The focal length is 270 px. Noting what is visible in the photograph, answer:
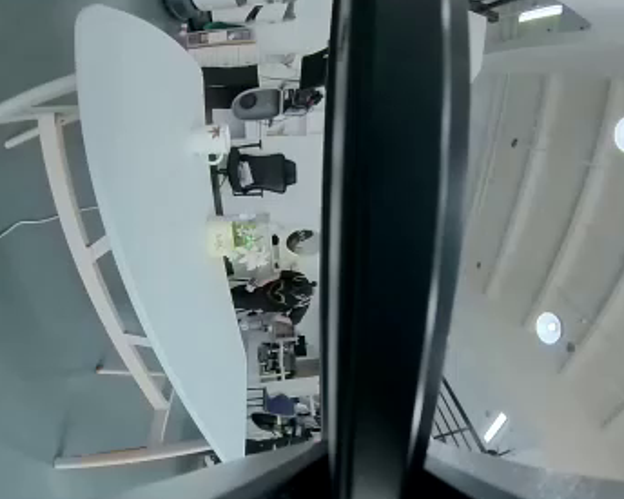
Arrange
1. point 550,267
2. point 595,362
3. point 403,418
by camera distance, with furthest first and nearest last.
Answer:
point 550,267 > point 595,362 > point 403,418

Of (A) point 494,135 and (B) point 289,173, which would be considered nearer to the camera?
(B) point 289,173

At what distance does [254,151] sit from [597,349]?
590.1 cm

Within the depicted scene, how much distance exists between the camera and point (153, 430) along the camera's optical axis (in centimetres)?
71.6

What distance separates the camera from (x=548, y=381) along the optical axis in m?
3.538

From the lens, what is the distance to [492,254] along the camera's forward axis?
5431mm

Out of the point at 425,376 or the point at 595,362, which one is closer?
the point at 425,376

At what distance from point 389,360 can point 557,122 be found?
6.172 metres

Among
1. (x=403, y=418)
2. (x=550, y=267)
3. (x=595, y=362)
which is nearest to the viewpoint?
(x=403, y=418)

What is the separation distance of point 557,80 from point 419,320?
6442 millimetres

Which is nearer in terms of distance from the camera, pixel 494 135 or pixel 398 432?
pixel 398 432

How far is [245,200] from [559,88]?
5.689m

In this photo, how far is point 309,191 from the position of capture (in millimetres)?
3500

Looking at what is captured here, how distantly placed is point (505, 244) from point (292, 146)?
478.2 centimetres

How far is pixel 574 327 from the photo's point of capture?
341.8 centimetres

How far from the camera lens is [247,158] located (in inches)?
123.55

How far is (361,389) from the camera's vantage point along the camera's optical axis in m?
0.061

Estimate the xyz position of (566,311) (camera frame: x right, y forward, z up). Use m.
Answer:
(4.594, 3.615, -0.943)

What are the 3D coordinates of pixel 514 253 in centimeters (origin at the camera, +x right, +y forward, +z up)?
(423.5, 488.3, 6.6)

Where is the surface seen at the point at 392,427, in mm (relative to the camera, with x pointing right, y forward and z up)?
(20, 59, -46)

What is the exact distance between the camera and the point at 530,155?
432.0 cm

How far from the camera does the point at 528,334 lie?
4230 millimetres

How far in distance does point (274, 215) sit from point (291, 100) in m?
1.564
